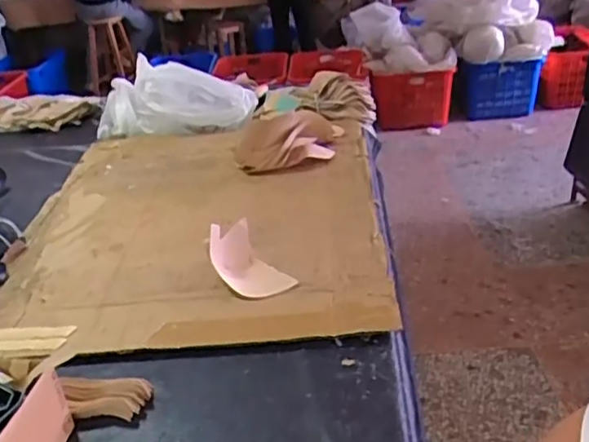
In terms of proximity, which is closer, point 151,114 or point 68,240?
point 68,240

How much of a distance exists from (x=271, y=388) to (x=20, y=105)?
1.50m

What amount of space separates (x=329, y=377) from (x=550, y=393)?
3.884 ft

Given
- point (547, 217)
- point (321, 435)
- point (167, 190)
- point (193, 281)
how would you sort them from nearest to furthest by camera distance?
point (321, 435) → point (193, 281) → point (167, 190) → point (547, 217)

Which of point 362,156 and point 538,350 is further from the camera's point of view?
point 538,350

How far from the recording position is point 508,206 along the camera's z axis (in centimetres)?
253.0

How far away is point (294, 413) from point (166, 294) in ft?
0.94

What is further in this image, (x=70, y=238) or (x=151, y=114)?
(x=151, y=114)

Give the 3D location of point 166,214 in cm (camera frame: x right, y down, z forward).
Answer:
(-22.4, -1.1, 109.1)

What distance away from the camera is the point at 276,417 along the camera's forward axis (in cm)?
69.1

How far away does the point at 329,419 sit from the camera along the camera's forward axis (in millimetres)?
684

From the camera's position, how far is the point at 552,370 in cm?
175.6

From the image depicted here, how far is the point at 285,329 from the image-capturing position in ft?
2.61

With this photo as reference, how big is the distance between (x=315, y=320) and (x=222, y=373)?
0.446ft

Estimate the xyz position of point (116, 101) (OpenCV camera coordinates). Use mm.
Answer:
(-446, -299, 1555)

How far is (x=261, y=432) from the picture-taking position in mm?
674

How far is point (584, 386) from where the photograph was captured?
1.70 meters

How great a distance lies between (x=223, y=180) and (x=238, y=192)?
8.3 cm

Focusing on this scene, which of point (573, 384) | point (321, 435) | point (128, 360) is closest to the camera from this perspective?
point (321, 435)

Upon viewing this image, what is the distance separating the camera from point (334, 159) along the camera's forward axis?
4.071 ft

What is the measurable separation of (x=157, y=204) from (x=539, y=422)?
45.82 inches

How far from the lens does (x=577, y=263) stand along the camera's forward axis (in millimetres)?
2155

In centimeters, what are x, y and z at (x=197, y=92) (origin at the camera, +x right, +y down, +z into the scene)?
(-23.7, -31.2, 150.9)
